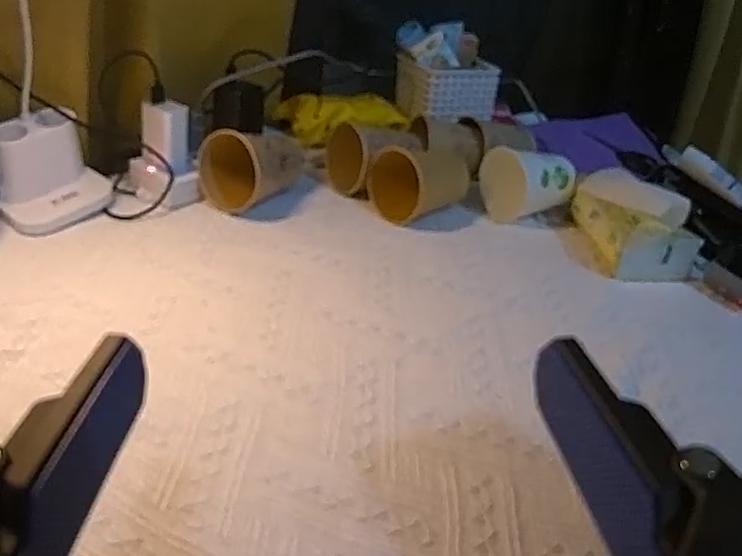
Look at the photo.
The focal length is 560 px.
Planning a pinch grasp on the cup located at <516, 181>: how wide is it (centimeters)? 6.0 centimeters
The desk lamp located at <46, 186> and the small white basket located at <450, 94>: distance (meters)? 0.432 meters
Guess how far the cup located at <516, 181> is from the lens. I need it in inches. 19.9 inches
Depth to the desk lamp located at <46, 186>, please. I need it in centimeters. 46.0 centimeters
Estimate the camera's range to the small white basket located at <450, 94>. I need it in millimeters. 617 millimeters
